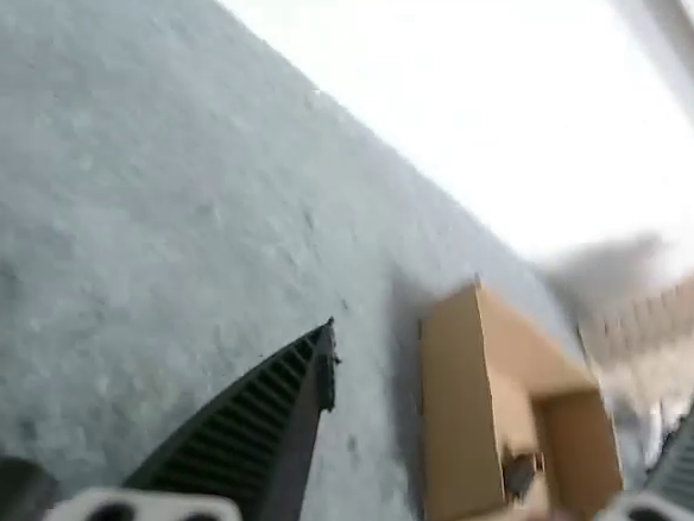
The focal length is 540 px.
Question: How much greater is the camera distance to pixel [368, 1] than to pixel [144, 475] in metres? Round it.
Answer: 0.31

Question: what is distance of pixel [487, 355] to the camera
I need it in metres. Round it.
Answer: 0.39

Question: Of pixel [649, 171] and pixel [587, 375], is the latter farther from the camera? Yes or no?
Answer: No

Question: From this vantage point, how far off is pixel [571, 220] in metres? Round it.
Answer: 0.55

Question: Estimate the distance between the camera and pixel [688, 296]. I need it in metres. Round it.
Answer: 0.51

Question: Distance from pixel [144, 475] to pixel [368, 1] in metres? Round it.
Answer: 0.39

